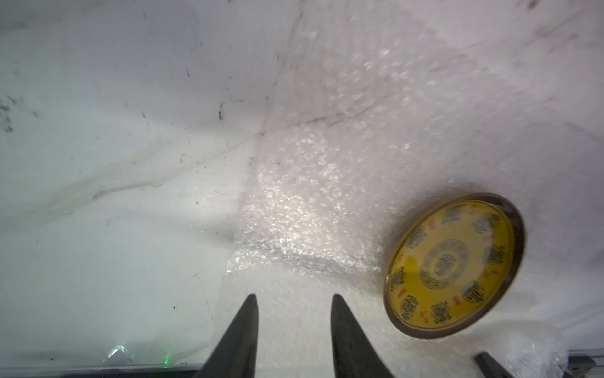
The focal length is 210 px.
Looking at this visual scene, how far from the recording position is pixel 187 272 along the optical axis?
7.28 inches

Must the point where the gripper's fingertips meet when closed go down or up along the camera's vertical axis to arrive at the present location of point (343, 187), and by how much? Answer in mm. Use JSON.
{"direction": "up", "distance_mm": 50}

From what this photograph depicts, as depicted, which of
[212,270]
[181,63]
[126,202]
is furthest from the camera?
[212,270]

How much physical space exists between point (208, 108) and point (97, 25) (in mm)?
65

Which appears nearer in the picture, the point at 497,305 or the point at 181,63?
the point at 181,63

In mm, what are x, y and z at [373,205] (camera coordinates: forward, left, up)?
(176, -62, -15)

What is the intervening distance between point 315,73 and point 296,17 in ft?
0.10

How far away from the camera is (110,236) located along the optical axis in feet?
0.54

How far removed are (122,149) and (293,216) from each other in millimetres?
125

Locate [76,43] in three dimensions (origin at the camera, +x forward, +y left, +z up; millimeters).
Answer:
(115, 121, 73)

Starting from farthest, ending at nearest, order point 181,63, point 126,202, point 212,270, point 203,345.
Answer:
point 203,345 > point 212,270 > point 126,202 > point 181,63

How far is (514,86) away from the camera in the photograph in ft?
0.49

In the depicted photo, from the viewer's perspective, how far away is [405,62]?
13.5 cm

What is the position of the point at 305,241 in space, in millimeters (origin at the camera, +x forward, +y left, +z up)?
(184, -6, -45)

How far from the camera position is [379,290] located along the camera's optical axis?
22.1 centimetres

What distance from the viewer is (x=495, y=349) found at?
29.9cm

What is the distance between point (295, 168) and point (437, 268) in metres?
0.17

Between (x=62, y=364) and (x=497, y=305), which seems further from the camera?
(x=497, y=305)

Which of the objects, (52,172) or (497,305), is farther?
(497,305)

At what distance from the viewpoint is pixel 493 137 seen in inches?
6.39

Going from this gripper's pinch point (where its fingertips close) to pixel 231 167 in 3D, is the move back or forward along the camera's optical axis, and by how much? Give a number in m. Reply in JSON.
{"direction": "forward", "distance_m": 0.056}

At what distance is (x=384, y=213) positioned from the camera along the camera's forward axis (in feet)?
0.59

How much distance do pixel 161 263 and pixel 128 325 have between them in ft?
0.28

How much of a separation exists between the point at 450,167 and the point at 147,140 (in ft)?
0.73

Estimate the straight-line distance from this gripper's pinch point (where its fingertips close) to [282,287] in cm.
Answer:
11.7

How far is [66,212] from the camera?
152 mm

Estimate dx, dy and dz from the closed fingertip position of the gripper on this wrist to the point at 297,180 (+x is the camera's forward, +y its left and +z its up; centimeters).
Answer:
(6.5, 0.1, 5.4)
